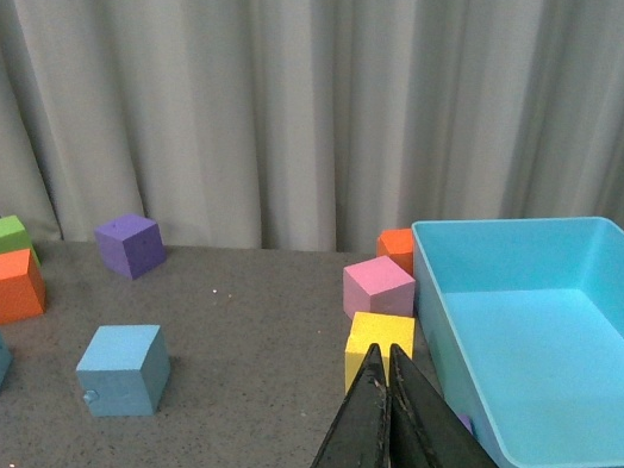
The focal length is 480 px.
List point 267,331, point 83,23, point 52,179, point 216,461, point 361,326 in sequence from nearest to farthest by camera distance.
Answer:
point 216,461 → point 361,326 → point 267,331 → point 83,23 → point 52,179

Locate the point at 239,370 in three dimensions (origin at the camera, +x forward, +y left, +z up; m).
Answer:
(0.491, 0.074, -0.142)

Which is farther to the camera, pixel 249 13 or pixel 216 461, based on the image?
pixel 249 13

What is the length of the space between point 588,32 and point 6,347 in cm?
77.5

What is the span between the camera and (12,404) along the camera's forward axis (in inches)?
18.22

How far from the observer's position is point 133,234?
0.639 m

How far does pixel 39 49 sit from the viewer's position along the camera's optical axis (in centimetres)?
58.8

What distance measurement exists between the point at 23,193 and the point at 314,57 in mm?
466

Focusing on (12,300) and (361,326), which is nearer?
(361,326)

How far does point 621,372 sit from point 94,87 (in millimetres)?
695

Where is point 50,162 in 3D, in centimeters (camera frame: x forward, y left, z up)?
(69.9, 37.6, 10.3)

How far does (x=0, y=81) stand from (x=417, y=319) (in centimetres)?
61.3

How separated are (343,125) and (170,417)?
1.389 feet

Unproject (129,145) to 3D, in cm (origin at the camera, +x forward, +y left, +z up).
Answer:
(68.2, 25.7, 12.4)

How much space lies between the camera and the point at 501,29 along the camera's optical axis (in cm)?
58.0

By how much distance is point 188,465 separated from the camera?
396mm

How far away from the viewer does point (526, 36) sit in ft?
1.849

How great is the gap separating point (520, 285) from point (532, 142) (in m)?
0.213

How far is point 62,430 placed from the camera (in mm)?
433

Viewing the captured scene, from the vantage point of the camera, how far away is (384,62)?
0.609 meters

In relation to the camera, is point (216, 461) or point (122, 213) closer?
point (216, 461)

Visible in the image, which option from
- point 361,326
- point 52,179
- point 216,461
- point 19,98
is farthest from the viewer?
point 52,179

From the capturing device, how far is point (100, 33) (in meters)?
0.598
